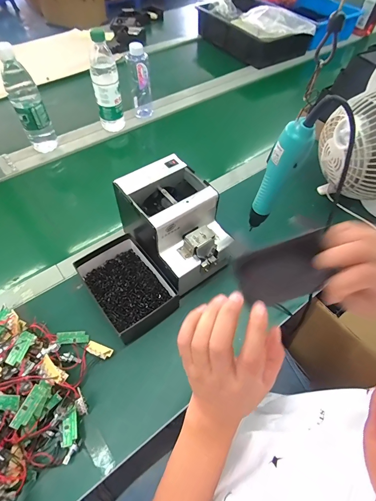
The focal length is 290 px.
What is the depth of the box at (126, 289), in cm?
50.3
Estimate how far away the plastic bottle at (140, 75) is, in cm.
77.4
